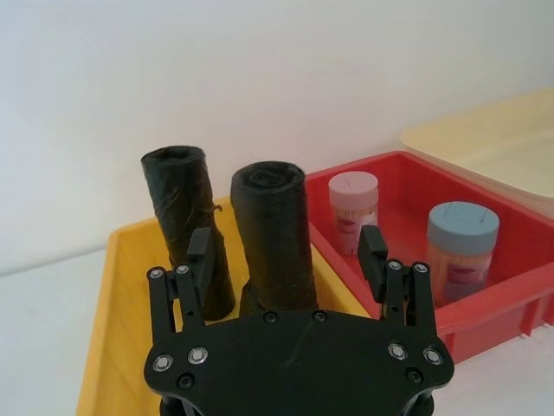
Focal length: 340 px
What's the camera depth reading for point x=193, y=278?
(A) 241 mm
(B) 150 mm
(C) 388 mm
(B) 150 mm

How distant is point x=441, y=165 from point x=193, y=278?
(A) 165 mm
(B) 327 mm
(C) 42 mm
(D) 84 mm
(B) 327 mm

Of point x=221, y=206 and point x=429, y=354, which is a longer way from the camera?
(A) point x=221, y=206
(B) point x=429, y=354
(A) point x=221, y=206

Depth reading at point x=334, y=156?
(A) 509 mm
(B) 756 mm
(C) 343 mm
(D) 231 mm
(A) 509 mm

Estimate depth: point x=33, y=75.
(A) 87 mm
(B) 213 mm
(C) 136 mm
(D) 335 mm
(D) 335 mm

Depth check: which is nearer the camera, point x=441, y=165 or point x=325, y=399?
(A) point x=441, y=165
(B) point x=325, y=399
(B) point x=325, y=399

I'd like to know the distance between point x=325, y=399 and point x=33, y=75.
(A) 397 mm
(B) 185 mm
(A) 397 mm

